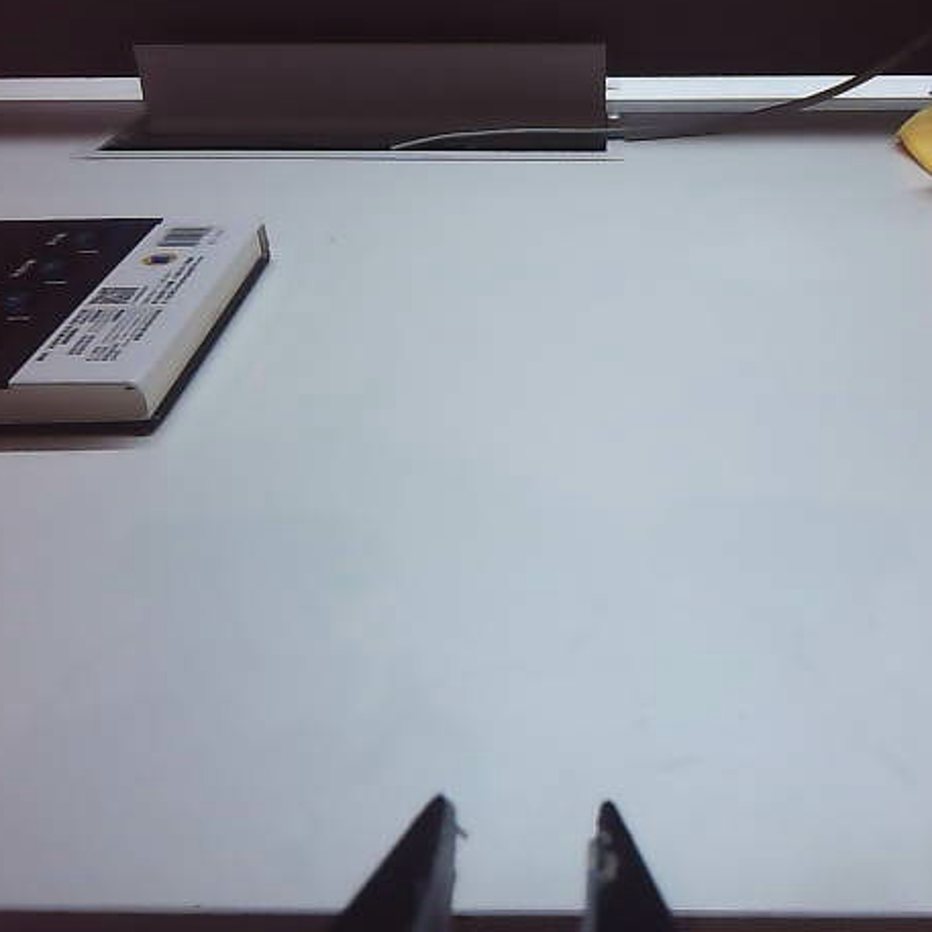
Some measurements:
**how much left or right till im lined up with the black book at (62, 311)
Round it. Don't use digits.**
Nine inches to the left.

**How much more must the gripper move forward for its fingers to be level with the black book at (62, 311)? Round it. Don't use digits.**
Twelve inches.

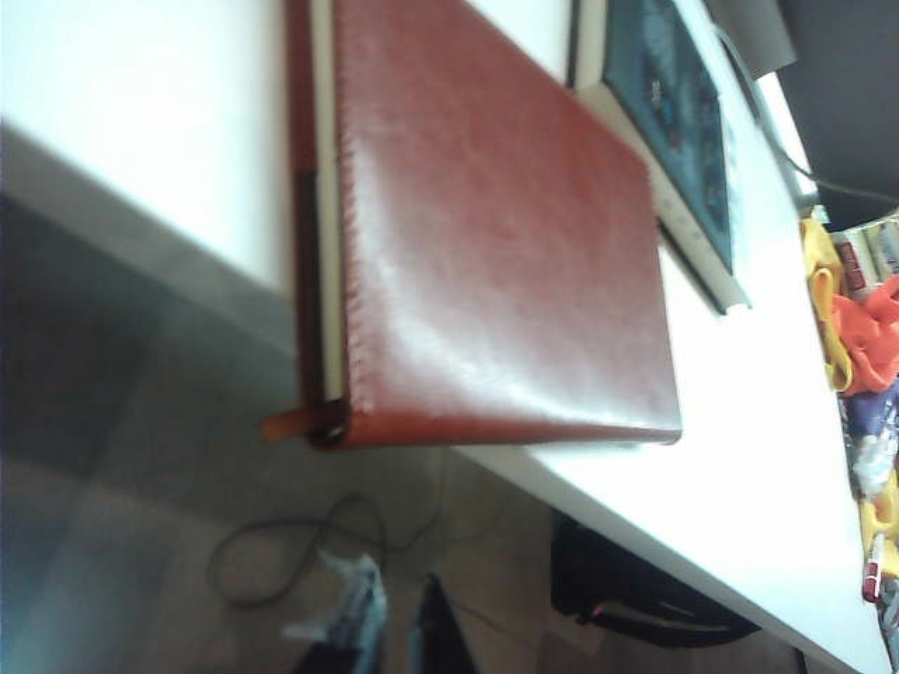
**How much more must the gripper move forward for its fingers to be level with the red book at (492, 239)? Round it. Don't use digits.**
Five inches.

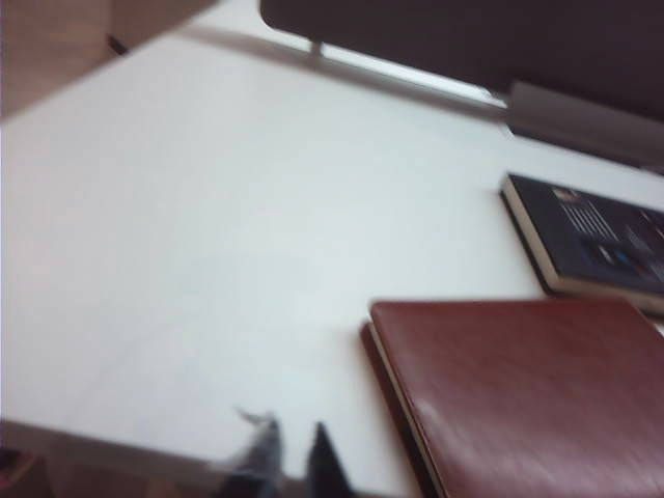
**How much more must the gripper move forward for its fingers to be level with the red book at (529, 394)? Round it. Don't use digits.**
Five inches.

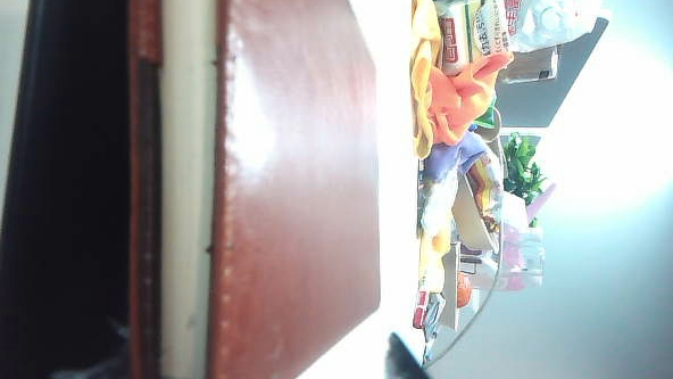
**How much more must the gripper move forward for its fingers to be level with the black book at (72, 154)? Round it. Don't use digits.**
One inch.

